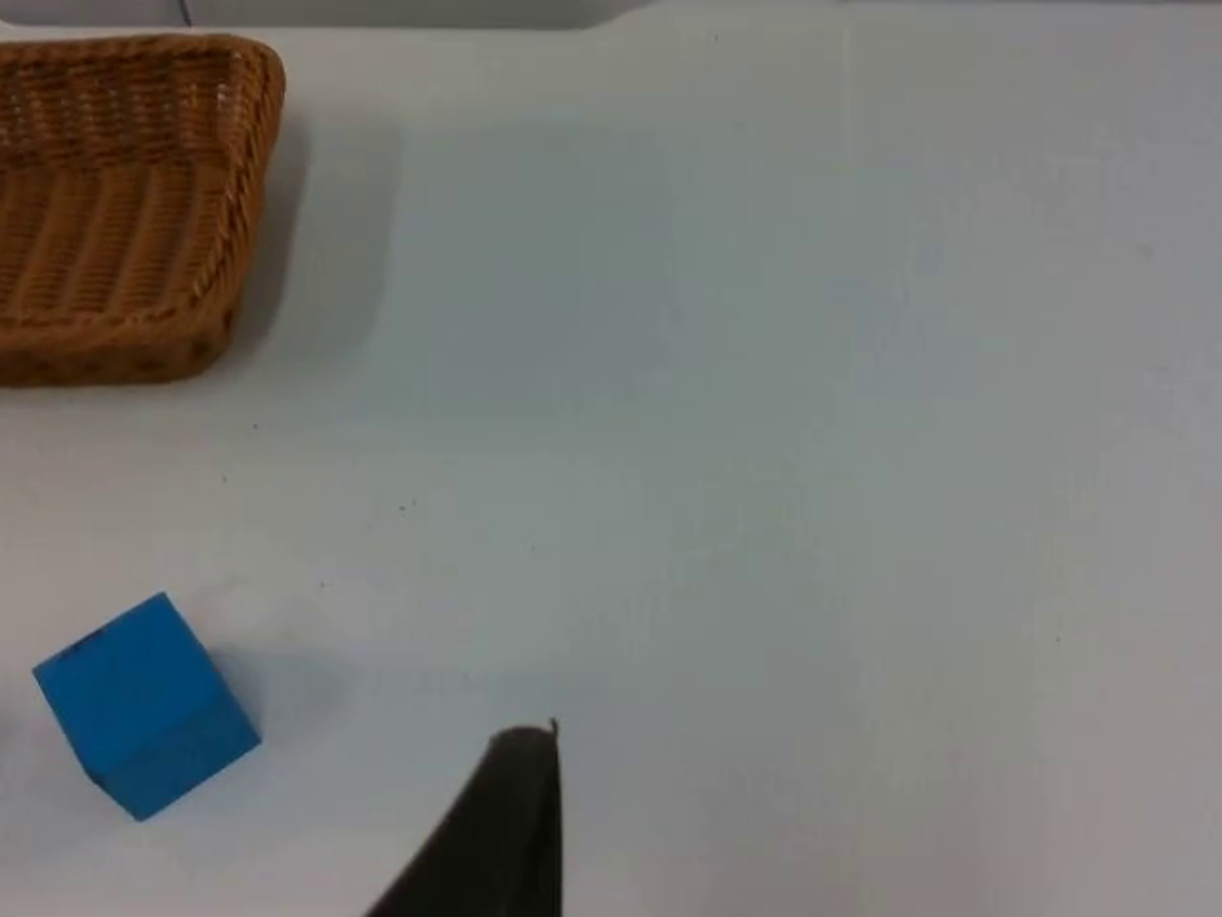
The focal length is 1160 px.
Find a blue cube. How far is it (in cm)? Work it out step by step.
Pixel: (142, 703)
Endpoints: (95, 633), (195, 787)
Size in the image = √((195 − 95)² + (787 − 633)²) = 184 px
Physical size ≈ 6.5 cm
Depth = focal length × physical size ÷ size in the image = 1160 × 6.5 ÷ 184 = 41.0 cm
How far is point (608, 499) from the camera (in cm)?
48.8
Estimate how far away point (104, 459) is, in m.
0.51
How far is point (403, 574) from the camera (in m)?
0.47
